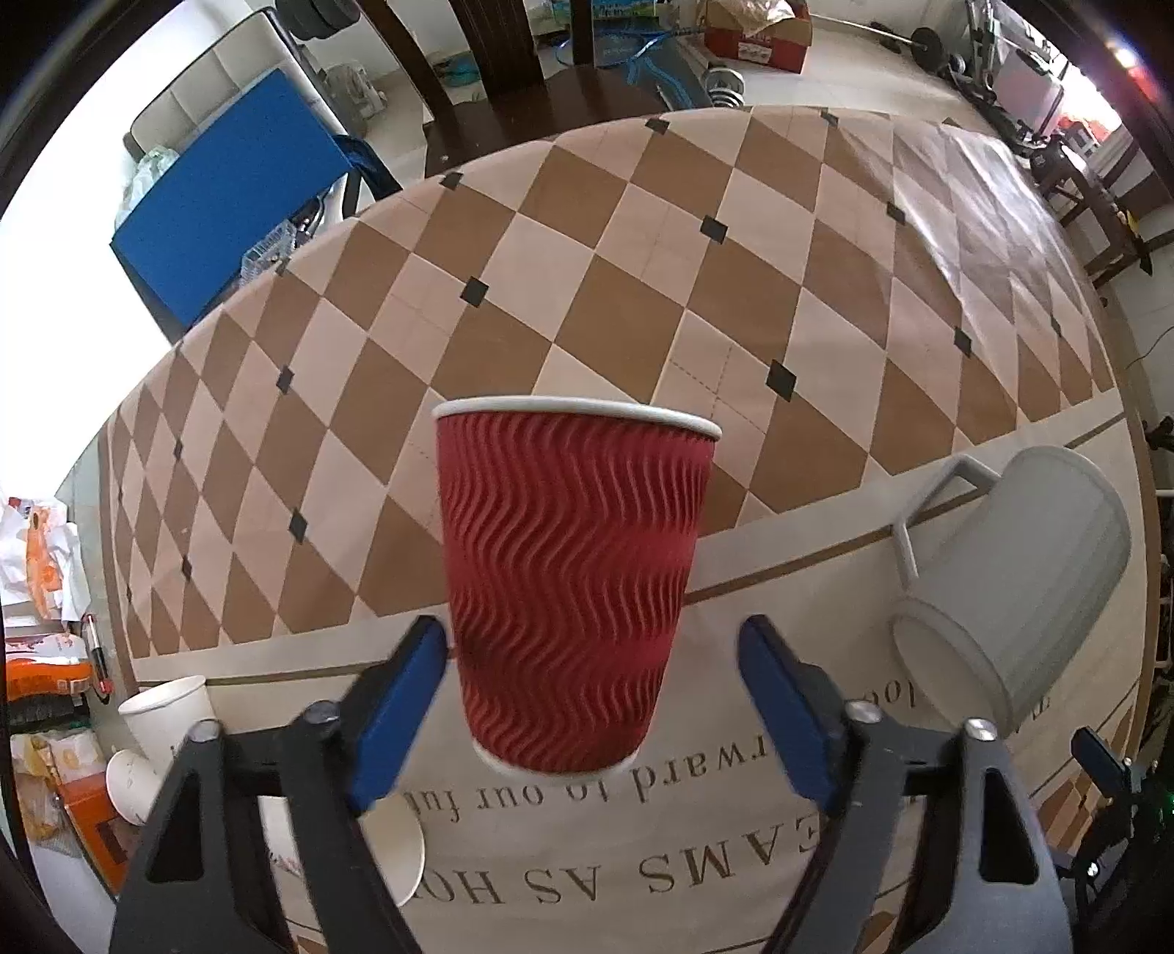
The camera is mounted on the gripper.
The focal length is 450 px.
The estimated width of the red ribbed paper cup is 6.4 centimeters.
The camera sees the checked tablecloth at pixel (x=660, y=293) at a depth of 18.7 centimeters.
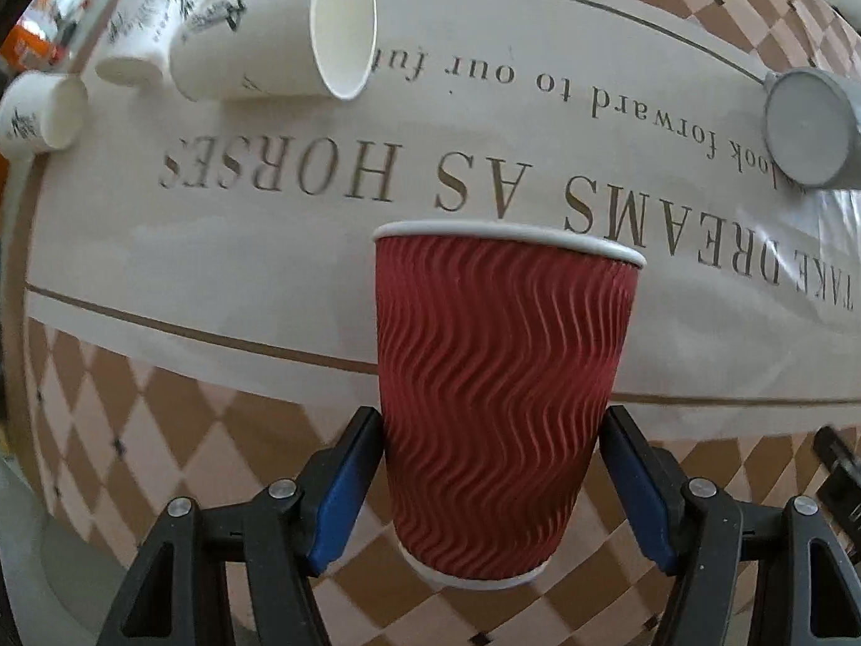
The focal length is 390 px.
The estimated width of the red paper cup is 6.0 centimeters.
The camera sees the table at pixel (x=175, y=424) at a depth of 15.0 centimeters.
